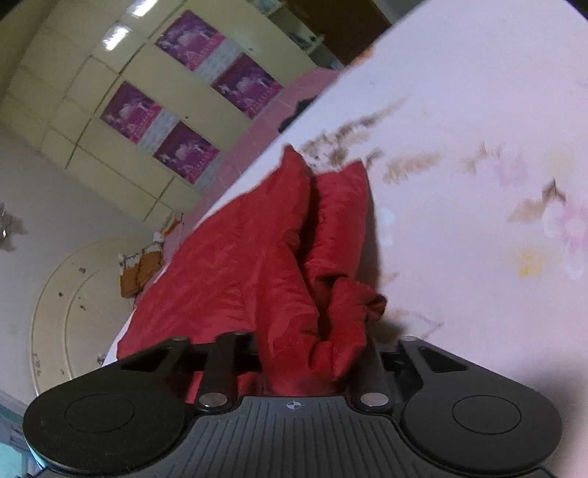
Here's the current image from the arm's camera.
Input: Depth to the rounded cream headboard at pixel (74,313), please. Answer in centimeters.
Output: 115.3 centimeters
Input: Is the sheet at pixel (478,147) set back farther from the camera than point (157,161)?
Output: no
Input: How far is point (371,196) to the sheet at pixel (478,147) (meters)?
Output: 0.092 meters
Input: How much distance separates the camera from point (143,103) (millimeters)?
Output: 1717 millimeters
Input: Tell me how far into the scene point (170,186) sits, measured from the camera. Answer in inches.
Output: 87.1 inches
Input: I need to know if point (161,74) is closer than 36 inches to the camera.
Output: no
